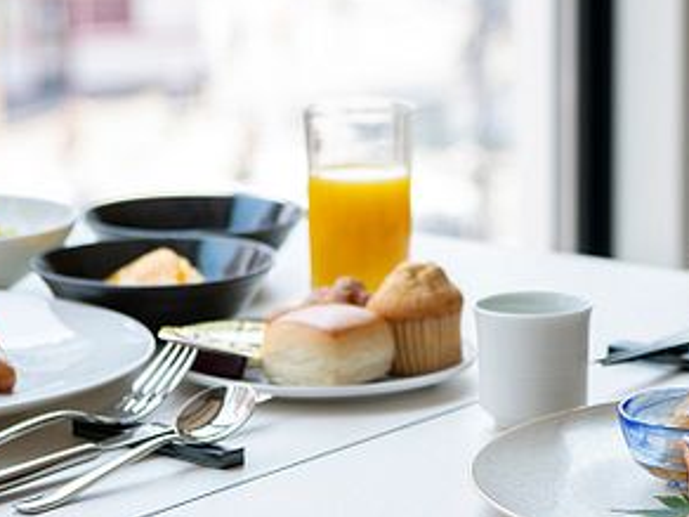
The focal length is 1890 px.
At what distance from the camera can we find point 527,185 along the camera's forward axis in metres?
2.72

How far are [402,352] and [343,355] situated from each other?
6cm

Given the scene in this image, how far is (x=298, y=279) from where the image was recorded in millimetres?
1644

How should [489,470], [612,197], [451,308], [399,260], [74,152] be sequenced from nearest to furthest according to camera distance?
[489,470], [451,308], [399,260], [612,197], [74,152]

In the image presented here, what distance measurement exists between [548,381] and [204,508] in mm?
258

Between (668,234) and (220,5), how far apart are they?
1054 millimetres

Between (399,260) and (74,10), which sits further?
(74,10)

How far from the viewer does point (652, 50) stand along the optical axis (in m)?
2.58

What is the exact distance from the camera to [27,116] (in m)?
3.46

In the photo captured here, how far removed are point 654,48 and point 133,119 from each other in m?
1.19

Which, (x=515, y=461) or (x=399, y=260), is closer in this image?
(x=515, y=461)

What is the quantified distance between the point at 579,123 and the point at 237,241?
4.01 feet

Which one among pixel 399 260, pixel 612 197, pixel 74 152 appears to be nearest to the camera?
pixel 399 260

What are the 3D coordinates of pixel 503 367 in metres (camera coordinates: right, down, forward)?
(0.10, 0.07, 1.20)

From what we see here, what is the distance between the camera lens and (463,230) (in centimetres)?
298

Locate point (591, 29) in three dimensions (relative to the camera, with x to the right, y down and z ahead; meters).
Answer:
(0.35, -0.32, 2.63)

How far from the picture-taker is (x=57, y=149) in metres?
3.44

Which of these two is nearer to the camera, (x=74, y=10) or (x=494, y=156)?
(x=494, y=156)

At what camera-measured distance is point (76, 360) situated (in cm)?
130

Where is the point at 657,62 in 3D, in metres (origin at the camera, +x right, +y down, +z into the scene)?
(0.43, -0.27, 2.58)

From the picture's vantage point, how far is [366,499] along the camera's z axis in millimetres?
1069

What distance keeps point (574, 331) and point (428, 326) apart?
0.13m

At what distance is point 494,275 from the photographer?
5.45ft
